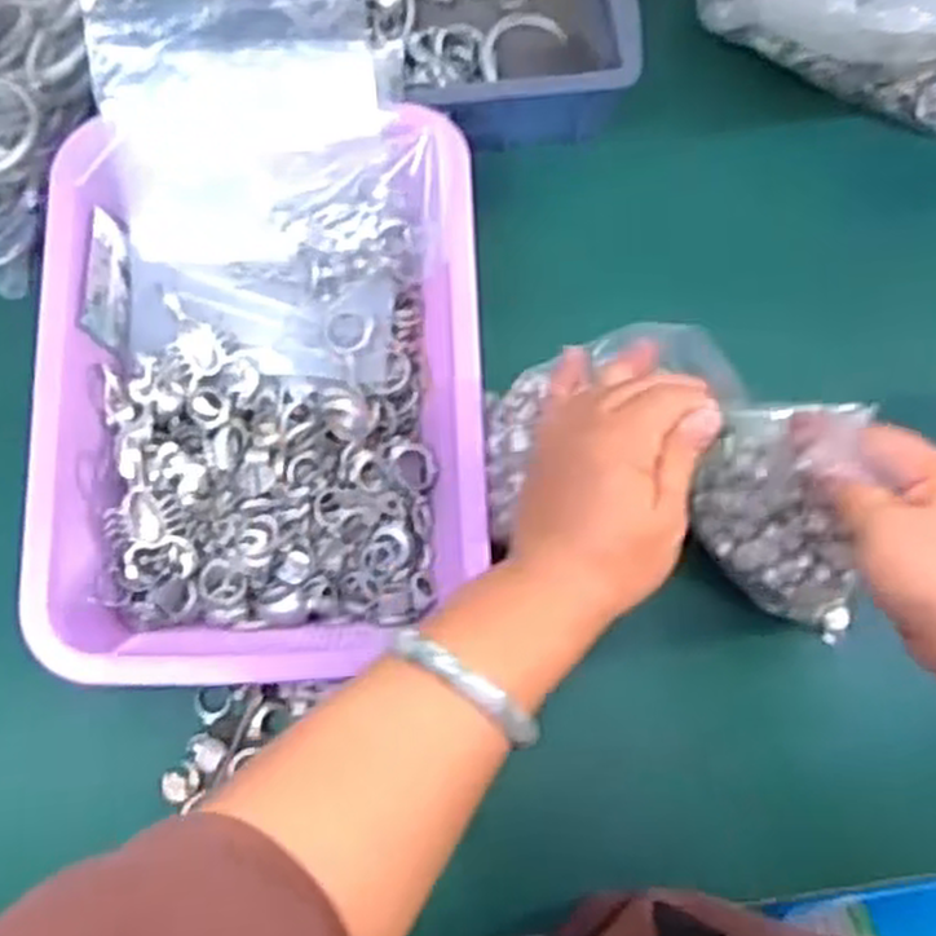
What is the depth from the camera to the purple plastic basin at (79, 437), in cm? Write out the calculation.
Edge pixels: (97, 119), (97, 686)
Real size across the line of sight ≈ 30.5 cm
Size in the image = 686 - 119 = 567 px
Focal length ≈ 1010 px
Distance = focal length · real size / size in the image = 1010 · 30.5 / 567 = 54.3 cm
